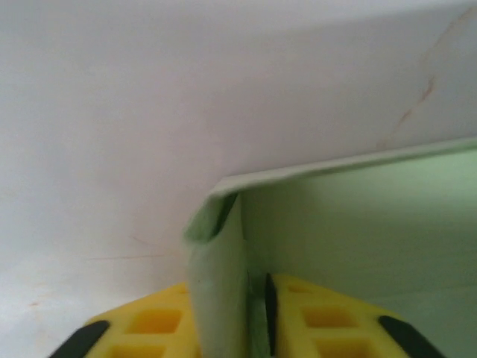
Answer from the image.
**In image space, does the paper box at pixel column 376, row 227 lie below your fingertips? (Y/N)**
N.

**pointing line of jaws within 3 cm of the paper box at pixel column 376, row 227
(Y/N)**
N.

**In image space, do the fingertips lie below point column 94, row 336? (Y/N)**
N.

